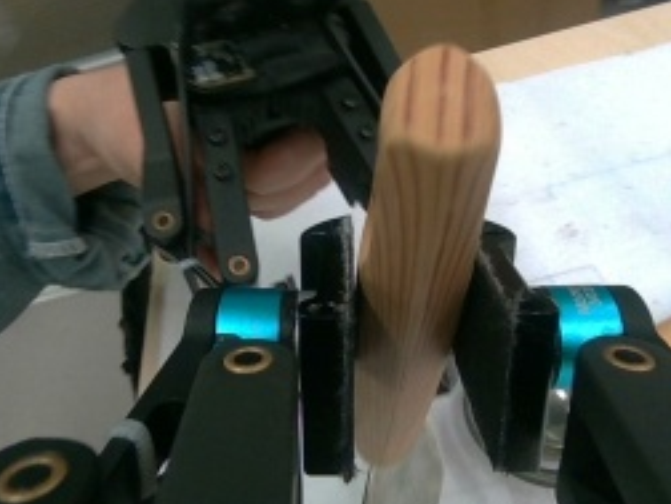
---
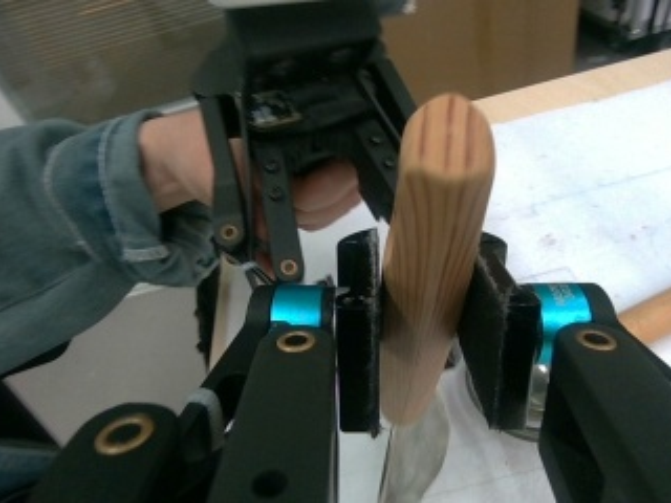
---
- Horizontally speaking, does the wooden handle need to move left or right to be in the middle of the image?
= left
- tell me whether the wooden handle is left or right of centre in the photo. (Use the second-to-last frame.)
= right
